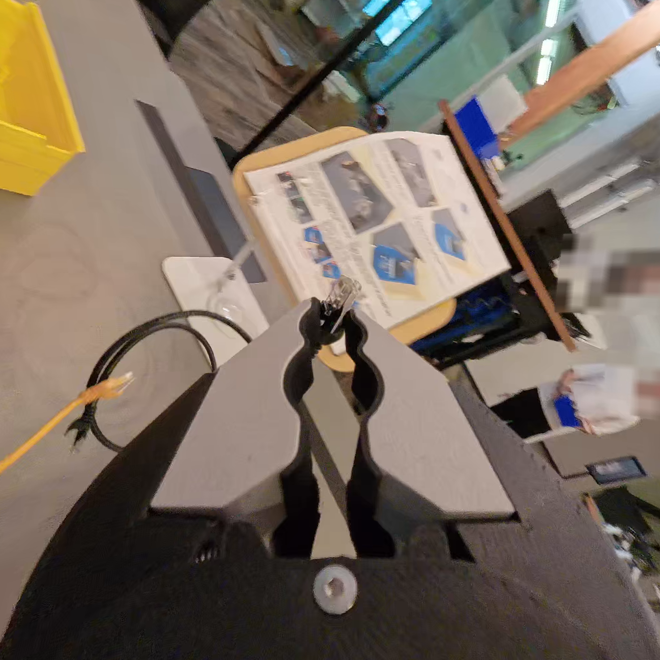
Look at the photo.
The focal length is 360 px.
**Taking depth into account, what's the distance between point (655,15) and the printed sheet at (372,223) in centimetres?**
274.3

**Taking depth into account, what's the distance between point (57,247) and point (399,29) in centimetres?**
628.4

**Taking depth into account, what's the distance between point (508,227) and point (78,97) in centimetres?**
149.8

